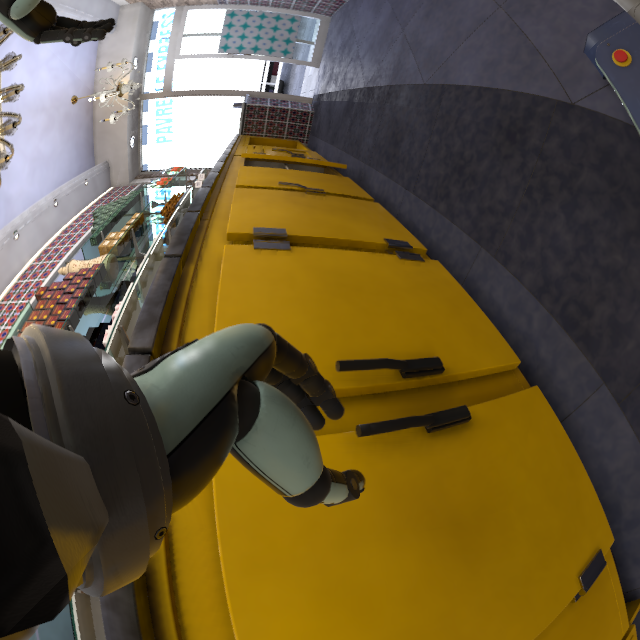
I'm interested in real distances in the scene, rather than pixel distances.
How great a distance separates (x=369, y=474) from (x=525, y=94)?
1.11m

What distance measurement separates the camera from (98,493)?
0.03m

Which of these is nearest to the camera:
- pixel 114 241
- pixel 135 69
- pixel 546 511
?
pixel 546 511

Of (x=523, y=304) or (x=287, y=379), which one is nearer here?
(x=287, y=379)

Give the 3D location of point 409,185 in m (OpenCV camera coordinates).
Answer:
(0.444, -0.667, 1.225)

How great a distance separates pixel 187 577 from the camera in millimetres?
192

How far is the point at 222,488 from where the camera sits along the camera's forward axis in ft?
0.87

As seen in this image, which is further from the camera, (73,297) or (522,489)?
(73,297)

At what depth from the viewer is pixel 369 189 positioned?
1.65 metres

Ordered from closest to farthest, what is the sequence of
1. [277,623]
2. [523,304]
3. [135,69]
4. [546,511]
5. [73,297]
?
[277,623]
[546,511]
[523,304]
[73,297]
[135,69]

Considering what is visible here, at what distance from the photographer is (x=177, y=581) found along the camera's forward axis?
0.18 metres

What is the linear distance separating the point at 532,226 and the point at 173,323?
3.105 feet

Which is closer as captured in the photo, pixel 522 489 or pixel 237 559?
pixel 237 559

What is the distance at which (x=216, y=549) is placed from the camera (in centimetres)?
22.9

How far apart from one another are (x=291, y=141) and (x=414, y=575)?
12.636 feet

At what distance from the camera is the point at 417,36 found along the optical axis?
2.930 ft

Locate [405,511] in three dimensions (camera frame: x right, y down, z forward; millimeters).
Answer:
(106, 237, 278)

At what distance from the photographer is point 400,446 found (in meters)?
0.35

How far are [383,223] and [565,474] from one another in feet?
3.19

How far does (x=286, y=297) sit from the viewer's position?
0.55 m

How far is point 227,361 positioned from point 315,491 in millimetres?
61

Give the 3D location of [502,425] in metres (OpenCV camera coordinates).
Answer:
(0.324, 0.187, 0.397)

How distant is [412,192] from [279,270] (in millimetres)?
949
